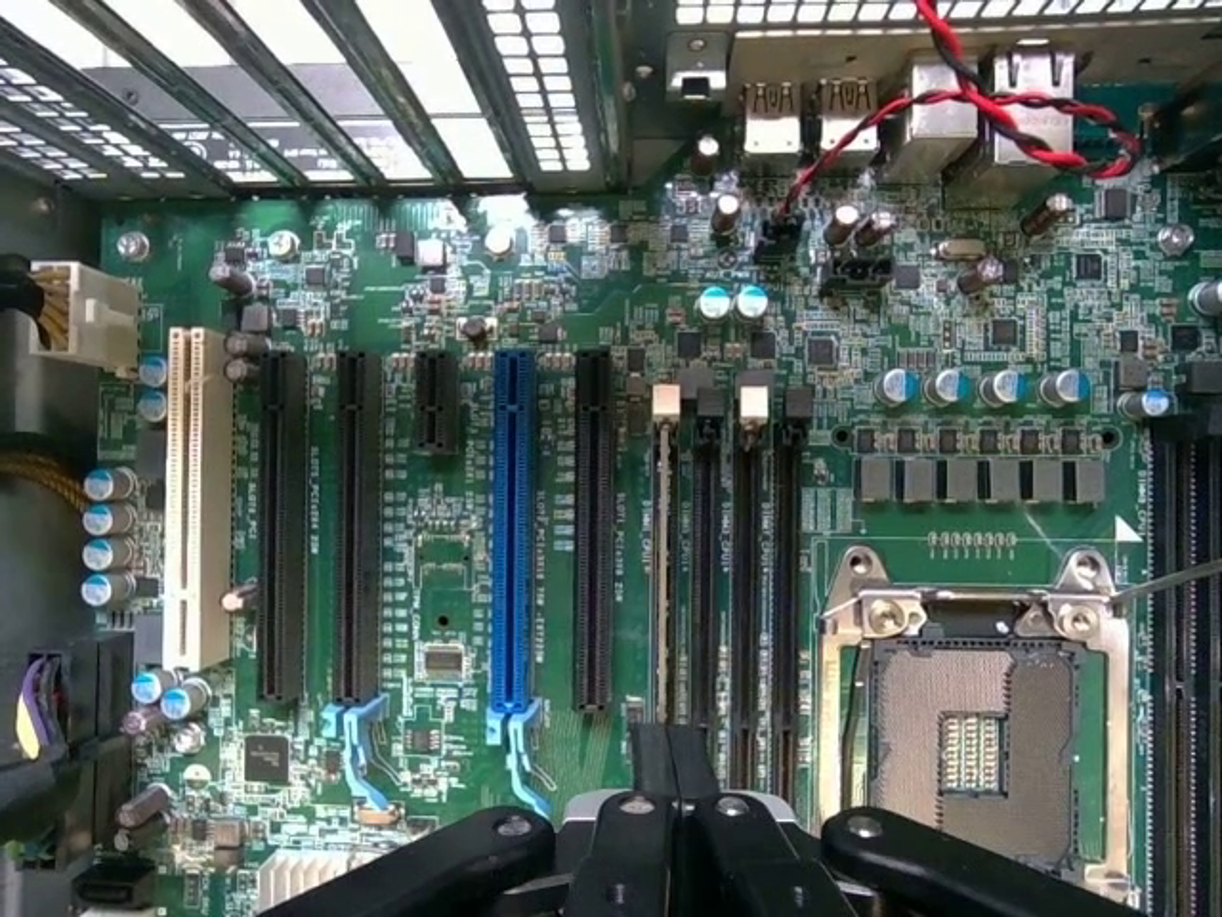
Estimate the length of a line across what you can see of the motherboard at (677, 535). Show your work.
Actual size ≈ 27.1 cm
Endpoints: (90, 543), (1153, 530)
Size in pixels = √((1153 - 90)² + (543 - 530)²) = 1063 px
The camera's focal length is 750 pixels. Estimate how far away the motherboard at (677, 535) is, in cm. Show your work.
Depth = focal length · actual size / size in pixels = 750 · 27.1 / 1063 = 19.1 cm
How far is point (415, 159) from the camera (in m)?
0.18
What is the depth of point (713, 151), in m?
0.18
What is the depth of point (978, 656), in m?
0.19
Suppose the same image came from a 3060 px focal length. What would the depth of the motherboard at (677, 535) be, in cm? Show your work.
Depth = focal length · actual size / size in pixels = 3060 · 27.1 / 1063 = 78.0 cm
